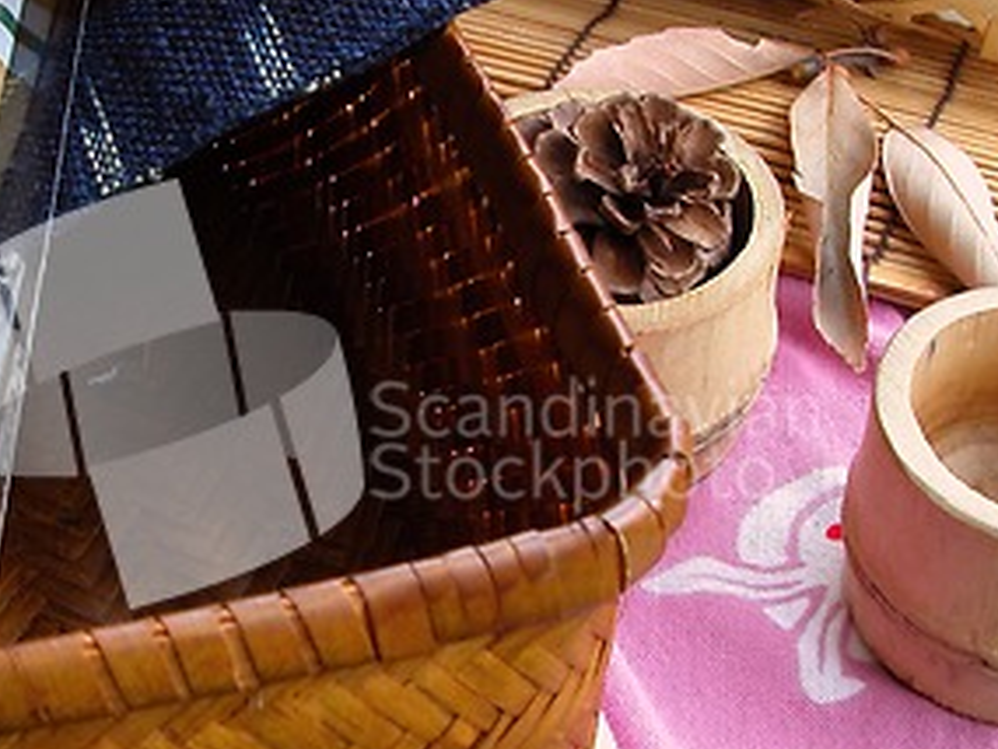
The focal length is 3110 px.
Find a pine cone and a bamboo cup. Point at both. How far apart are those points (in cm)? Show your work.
Pine cone: pixel (639, 190), depth ≈ 66.4 cm
Bamboo cup: pixel (712, 313), depth ≈ 65.0 cm
Difference in the image plane ≈ 3.0 cm
Depth difference = 66.4 - 65.0 = 1.4 cm
Straight-line distance = √(difference in the image plane² + depth difference²) = √(3.0² + 1.4²) = 3.3 cm
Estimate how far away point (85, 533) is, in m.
0.675
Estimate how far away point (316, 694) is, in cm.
53.4
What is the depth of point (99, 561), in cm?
67.0
